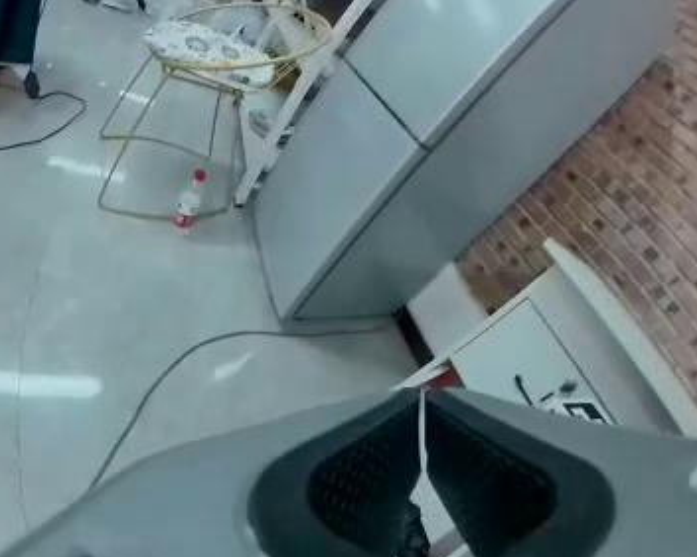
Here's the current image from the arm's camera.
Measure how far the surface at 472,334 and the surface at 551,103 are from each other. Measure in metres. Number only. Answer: 0.607
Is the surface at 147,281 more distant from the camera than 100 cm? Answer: nope
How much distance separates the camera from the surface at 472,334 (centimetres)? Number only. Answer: 50.4
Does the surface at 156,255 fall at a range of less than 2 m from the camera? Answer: yep
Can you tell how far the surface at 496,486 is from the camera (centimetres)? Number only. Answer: 6.8
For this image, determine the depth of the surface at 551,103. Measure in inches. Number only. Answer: 21.6
